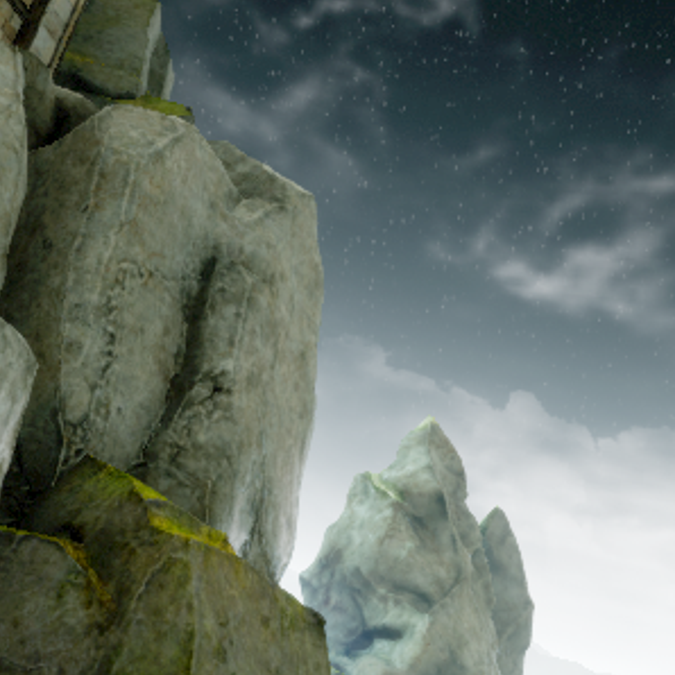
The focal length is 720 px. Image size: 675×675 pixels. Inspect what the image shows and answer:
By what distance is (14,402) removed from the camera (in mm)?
6647

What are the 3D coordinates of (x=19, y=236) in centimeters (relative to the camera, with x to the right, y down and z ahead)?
(-510, -160, 1100)

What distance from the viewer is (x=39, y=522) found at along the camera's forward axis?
9295 millimetres

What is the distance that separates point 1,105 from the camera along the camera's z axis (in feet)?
30.7

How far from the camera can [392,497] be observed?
201 ft

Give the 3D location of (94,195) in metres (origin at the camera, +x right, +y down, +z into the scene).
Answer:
(-3.86, -2.21, 10.96)

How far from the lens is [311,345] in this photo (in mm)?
16929

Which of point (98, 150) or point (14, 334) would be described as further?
point (98, 150)

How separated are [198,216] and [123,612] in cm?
756

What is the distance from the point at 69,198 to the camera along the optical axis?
1103cm

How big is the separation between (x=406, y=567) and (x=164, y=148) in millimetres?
50115

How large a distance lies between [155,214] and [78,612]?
653 centimetres

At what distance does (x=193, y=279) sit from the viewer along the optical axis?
1309 cm

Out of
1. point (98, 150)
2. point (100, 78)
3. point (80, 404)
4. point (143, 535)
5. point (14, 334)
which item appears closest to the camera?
point (14, 334)

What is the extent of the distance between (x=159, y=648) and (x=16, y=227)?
7.01m

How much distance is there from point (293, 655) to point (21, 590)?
3.50m

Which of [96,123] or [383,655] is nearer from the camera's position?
[96,123]

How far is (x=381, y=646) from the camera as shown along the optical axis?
54.1 meters

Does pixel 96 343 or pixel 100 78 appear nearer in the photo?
pixel 96 343

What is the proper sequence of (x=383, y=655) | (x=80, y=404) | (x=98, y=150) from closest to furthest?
(x=80, y=404)
(x=98, y=150)
(x=383, y=655)

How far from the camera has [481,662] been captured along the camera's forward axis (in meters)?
53.8

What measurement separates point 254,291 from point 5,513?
613cm

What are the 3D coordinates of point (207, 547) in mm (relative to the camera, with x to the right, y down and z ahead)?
(-1641, 2559, 8716)
